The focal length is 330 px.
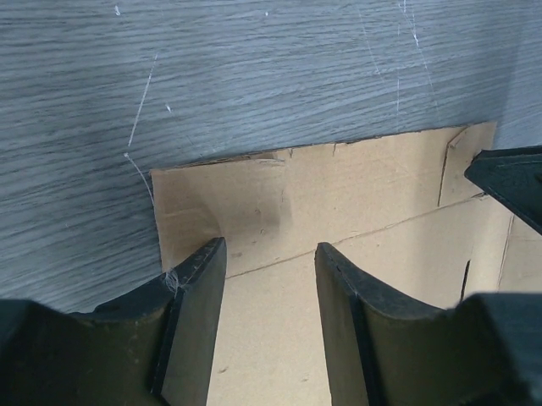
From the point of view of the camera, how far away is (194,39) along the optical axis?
12.3cm

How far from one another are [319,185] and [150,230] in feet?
0.286

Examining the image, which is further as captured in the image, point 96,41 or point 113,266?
point 113,266

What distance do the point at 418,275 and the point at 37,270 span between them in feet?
0.788

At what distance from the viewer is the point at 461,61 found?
208mm

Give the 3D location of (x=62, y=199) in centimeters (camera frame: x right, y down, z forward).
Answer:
(-7.4, -0.2, 11.6)

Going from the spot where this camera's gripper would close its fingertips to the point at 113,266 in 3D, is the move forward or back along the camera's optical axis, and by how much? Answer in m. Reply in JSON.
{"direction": "back", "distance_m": 0.018}

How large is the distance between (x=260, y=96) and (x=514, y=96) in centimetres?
22.4

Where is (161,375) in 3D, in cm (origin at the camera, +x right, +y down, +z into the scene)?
(-2.3, 3.5, 6.7)

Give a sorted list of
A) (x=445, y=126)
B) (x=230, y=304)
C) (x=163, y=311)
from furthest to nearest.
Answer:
(x=445, y=126) > (x=230, y=304) > (x=163, y=311)

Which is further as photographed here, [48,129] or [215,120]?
[215,120]

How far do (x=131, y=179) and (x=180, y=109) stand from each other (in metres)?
0.033

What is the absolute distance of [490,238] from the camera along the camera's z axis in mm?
301

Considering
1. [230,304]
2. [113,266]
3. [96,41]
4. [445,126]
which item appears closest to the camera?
[96,41]

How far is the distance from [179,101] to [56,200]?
5.7 centimetres

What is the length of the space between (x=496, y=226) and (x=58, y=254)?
0.336m

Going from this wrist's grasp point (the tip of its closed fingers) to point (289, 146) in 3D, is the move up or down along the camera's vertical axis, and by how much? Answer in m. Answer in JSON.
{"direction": "up", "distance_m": 0.045}

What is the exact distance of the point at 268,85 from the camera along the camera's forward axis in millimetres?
144

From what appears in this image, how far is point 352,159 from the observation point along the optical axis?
0.597 feet

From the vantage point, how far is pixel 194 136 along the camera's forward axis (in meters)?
0.134

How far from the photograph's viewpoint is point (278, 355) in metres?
0.195

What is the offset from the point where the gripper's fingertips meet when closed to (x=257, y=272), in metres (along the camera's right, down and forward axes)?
(-0.005, 0.018, 0.021)

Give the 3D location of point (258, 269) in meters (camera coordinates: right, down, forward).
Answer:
(-0.007, 0.033, 0.170)

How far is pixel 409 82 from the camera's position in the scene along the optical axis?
189 millimetres

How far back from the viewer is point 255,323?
17.9 cm

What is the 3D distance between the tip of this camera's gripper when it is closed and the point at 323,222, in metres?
0.046

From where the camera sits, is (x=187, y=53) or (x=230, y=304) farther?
(x=230, y=304)
